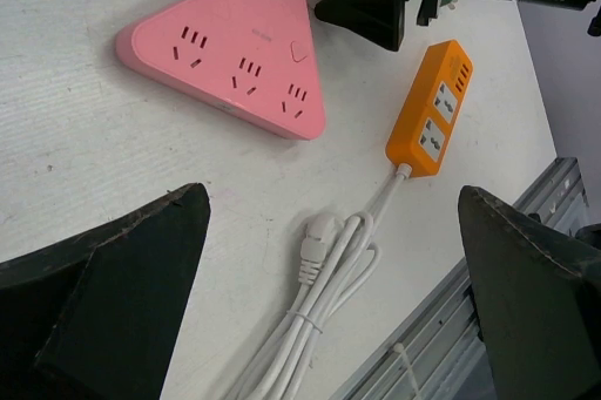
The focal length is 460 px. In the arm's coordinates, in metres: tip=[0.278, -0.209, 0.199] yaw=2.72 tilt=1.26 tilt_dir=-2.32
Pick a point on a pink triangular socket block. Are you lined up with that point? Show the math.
Pink triangular socket block: at (233, 45)
Where the gripper would land if lowered vertically: (122, 221)
Error right in the image ≈ 0.041 m
Error up in the image ≈ 0.114 m
Image right, in the arm's axes = (cos(yaw), sin(yaw)) = (cos(2.72), sin(2.72)) = (-0.912, 0.409)
Image up, in the arm's axes = (-sin(yaw), cos(yaw)) = (-0.409, -0.912)
Move = error right · image right + error up · image up = 0.041 · (-0.912, 0.409) + 0.114 · (-0.409, -0.912) = (-0.084, -0.087) m
Target = tip + move = (0.278, -0.209) + (-0.084, -0.087) = (0.194, -0.296) m
Distance to move = √((-0.084)² + (-0.087)²) = 0.121 m
Lined up (within 0.02 m)? 0.121 ≥ 0.02, so no
